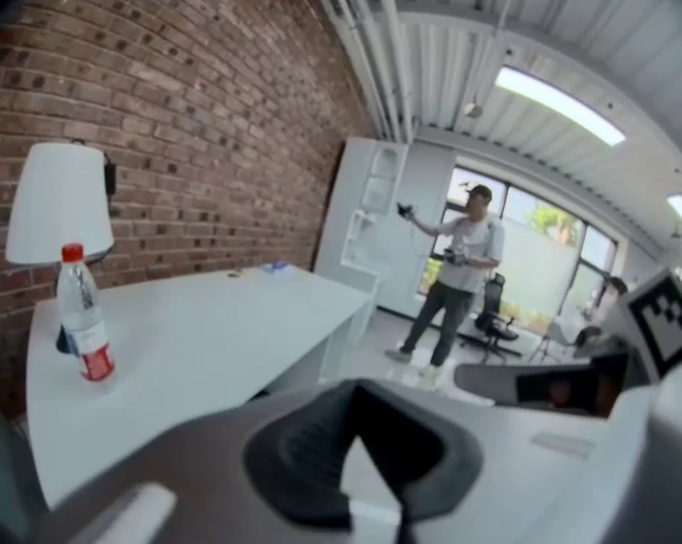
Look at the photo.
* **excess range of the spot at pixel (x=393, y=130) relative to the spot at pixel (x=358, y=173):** 1.9 feet
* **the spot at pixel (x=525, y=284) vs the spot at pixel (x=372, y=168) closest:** the spot at pixel (x=372, y=168)
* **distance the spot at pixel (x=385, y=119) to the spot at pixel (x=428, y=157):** 3.1 feet
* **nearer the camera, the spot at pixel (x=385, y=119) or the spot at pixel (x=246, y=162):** the spot at pixel (x=246, y=162)
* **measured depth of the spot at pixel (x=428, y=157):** 8.5 feet
